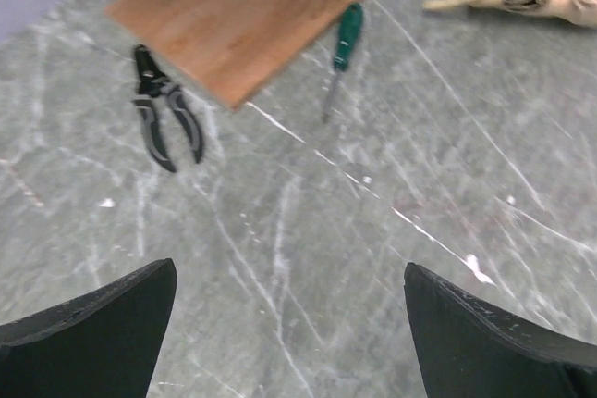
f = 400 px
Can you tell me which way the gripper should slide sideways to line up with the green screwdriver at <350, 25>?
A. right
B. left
A
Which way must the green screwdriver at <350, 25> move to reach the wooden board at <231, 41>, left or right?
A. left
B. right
A
